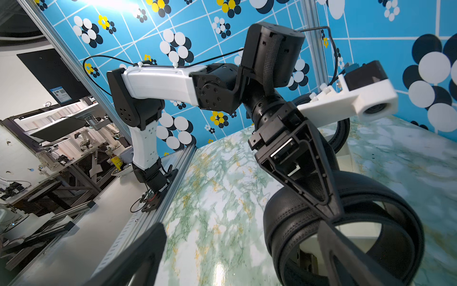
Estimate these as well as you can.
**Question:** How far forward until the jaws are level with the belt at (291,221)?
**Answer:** Roughly 36 millimetres.

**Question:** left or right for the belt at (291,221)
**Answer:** Right!

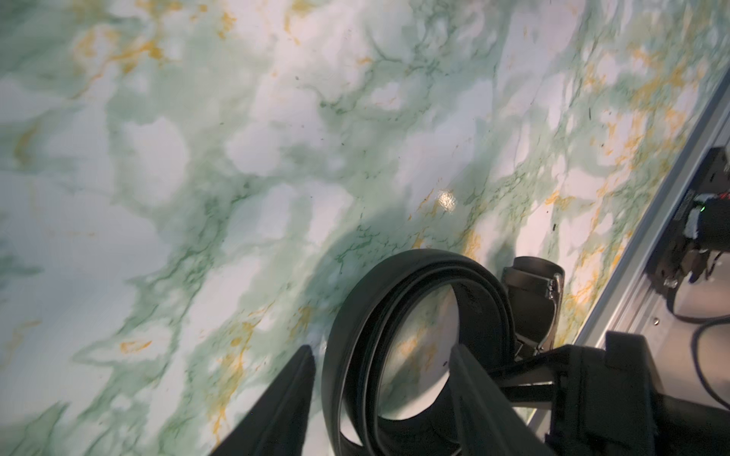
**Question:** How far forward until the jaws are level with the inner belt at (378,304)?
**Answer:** Roughly 39 millimetres.

